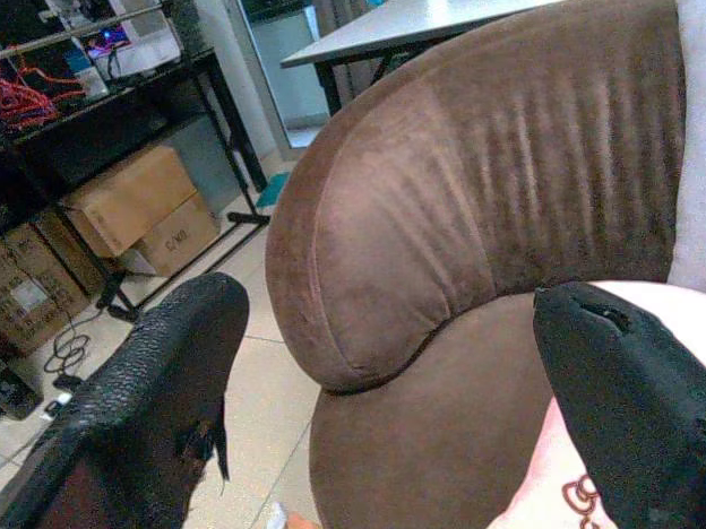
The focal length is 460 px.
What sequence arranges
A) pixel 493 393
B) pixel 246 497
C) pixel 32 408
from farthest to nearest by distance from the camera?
pixel 32 408 → pixel 246 497 → pixel 493 393

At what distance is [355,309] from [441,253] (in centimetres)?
15.3

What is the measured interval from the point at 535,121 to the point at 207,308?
60.3cm

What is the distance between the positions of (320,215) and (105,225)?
126.7 centimetres

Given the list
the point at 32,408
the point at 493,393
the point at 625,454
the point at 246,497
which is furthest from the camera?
the point at 32,408

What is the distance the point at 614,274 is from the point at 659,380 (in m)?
0.63

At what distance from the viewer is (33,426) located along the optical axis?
1308 millimetres

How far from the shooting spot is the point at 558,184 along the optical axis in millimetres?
598

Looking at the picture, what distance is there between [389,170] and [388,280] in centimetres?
14.1

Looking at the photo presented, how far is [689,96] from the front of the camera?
0.47 m

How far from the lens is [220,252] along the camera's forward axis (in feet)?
5.92

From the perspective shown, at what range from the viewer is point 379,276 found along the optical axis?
0.57 metres

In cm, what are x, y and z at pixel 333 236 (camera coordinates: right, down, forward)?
(-2.3, -3.3, 54.6)

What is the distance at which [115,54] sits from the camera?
5.411ft

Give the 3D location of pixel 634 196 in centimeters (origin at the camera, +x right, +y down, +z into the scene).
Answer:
(35.4, -8.6, 57.4)

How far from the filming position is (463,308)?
676 mm

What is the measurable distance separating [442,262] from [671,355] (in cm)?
56.8

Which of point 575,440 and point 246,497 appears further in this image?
point 246,497

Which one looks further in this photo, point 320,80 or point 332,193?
point 320,80

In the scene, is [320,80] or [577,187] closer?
[577,187]

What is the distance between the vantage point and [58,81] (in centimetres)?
135.1

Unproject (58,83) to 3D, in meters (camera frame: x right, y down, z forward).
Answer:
(-0.877, -0.541, 1.372)

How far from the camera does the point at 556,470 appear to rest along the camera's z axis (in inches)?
12.69
